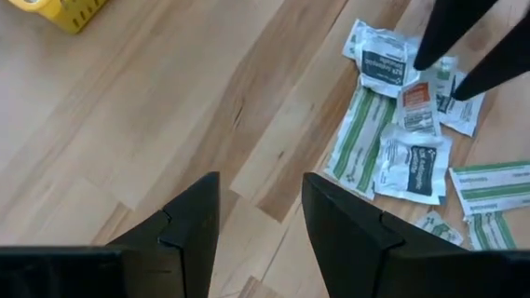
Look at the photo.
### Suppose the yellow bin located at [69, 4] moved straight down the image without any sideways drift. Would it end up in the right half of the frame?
No

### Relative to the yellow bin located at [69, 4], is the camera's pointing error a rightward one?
Yes

